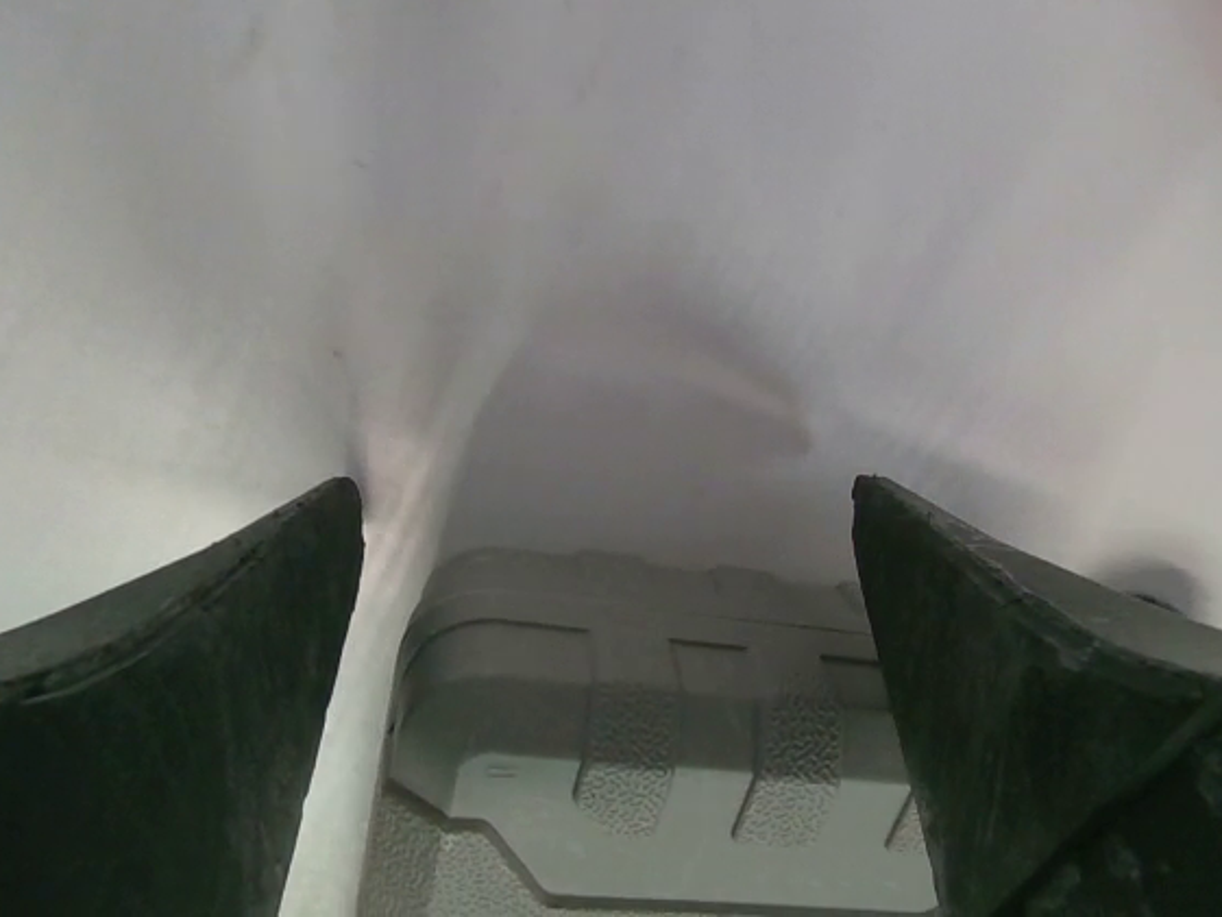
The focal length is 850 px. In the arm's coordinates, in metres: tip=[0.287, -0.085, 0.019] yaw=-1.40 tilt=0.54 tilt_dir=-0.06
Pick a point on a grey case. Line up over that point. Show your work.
Grey case: at (628, 737)
Spot straight below the gripper: (601, 482)
Error right in the picture ≈ 0.000 m
Error up in the picture ≈ -0.026 m
Picture right, in the arm's axes = (cos(yaw), sin(yaw)) = (cos(-1.40), sin(-1.40)) = (0.170, -0.985)
Picture up, in the arm's axes = (-sin(yaw), cos(yaw)) = (0.985, 0.170)
Move = error right × picture right + error up × picture up = 0.000 × (0.170, -0.985) + (-0.026) × (0.985, 0.170) = (-0.026, -0.004) m
Target = tip + move = (0.287, -0.085) + (-0.026, -0.004) = (0.261, -0.089) m
Length of the move = √((-0.026)² + (-0.004)²) = 0.026 m
Already lined up (within 0.02 m)? 0.026 ≥ 0.02, so no
